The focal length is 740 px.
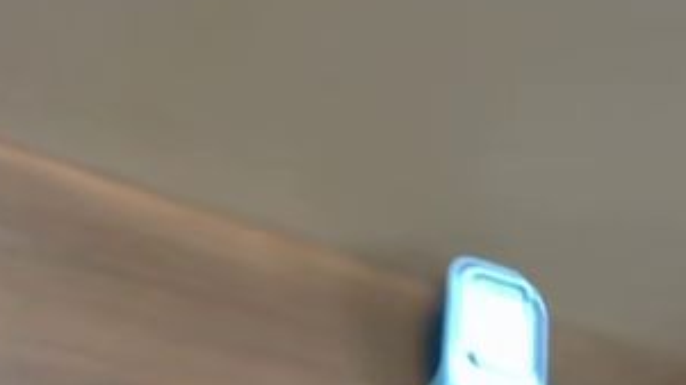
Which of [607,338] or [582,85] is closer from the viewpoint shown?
[582,85]

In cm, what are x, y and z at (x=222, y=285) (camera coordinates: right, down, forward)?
(-10.3, 8.0, 63.3)

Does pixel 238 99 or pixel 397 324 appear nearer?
pixel 238 99

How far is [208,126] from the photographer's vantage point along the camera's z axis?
0.609 metres

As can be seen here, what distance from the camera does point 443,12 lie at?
0.528 m

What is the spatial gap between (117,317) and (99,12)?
0.230 meters

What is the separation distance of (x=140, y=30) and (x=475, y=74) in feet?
0.827

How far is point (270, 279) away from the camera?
661mm

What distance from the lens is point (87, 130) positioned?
61.6cm

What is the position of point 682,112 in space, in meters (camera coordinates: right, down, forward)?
(0.266, -0.062, 0.579)

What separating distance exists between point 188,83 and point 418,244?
264mm

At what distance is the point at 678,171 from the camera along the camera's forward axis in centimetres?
62.2

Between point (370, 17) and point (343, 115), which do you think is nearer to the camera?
point (370, 17)

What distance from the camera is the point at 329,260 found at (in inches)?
27.72

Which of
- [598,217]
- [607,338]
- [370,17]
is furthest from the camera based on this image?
[607,338]

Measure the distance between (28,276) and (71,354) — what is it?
0.073 meters

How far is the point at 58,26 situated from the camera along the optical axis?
21.54 inches

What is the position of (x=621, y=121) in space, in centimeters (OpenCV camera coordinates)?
(22.1, -5.6, 58.8)

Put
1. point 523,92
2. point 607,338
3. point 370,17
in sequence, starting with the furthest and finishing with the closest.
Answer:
point 607,338
point 523,92
point 370,17

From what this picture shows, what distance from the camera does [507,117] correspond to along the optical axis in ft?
1.934

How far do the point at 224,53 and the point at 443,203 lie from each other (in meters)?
0.235

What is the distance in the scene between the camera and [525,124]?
594 mm

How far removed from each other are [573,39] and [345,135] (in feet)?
0.626
